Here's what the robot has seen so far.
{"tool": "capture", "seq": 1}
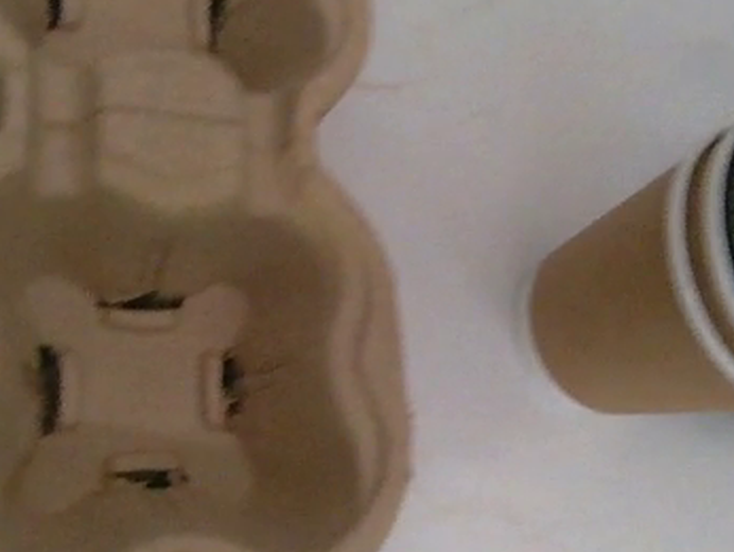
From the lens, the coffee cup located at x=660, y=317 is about 24.0 cm away.
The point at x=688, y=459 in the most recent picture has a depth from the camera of 32.7 cm.
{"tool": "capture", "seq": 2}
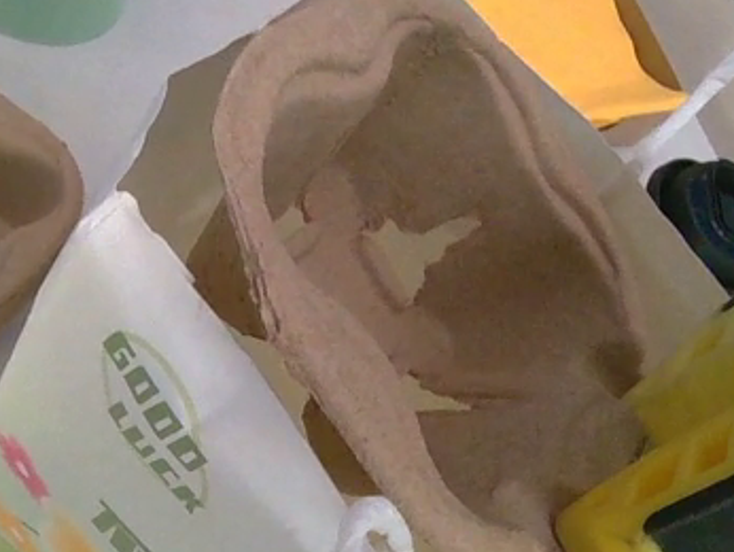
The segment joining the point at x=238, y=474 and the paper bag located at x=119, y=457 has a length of 3.9 cm.
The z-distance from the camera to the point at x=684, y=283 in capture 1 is 22.8 cm.
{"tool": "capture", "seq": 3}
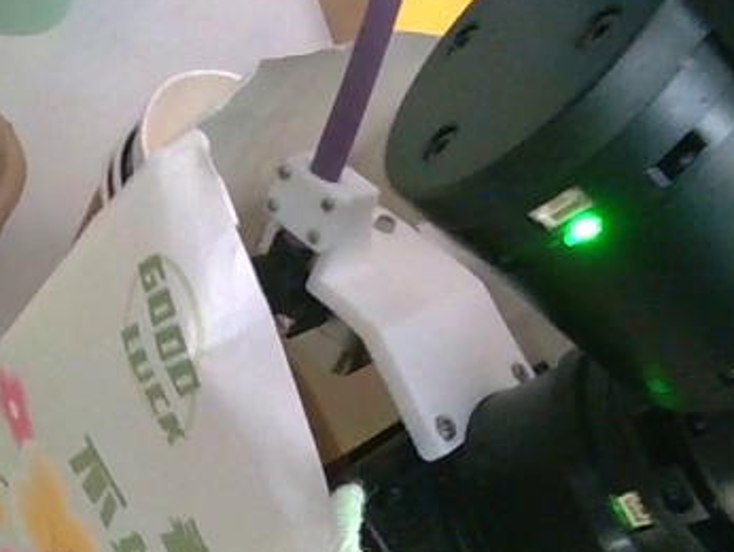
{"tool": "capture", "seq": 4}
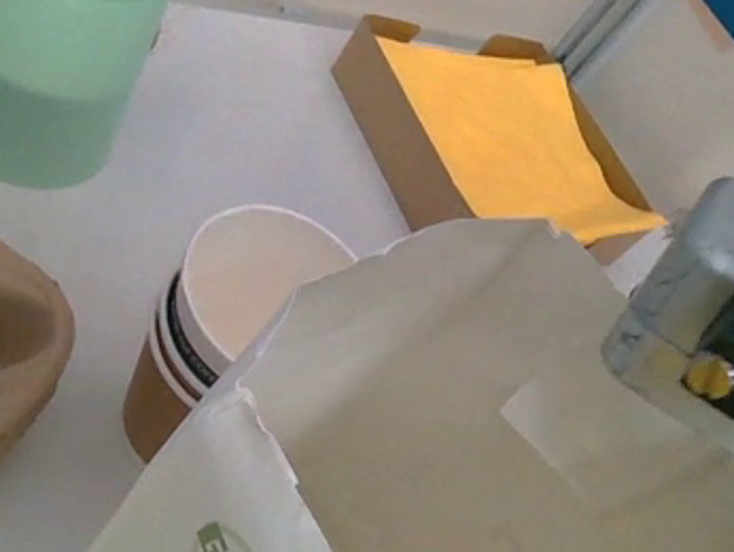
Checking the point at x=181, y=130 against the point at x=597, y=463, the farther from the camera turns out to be the point at x=181, y=130.
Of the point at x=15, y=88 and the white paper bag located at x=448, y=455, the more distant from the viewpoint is the point at x=15, y=88.
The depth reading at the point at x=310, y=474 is 30.8 cm.
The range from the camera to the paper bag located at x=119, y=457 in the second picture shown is 16.8 cm.
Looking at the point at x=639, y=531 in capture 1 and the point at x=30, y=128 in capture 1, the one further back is the point at x=639, y=531 in capture 1.
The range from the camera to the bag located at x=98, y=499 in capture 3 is 19.2 cm.
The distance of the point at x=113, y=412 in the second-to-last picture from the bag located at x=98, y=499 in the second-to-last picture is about 3.1 cm.
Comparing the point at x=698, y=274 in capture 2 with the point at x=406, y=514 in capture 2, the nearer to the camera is the point at x=406, y=514 in capture 2.
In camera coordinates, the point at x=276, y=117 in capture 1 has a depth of 19.8 cm.
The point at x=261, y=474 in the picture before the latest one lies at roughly 14.4 cm from the camera.
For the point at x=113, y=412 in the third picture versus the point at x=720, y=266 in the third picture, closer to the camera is the point at x=720, y=266 in the third picture.
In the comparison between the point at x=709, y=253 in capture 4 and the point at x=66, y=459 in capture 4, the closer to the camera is the point at x=709, y=253 in capture 4.
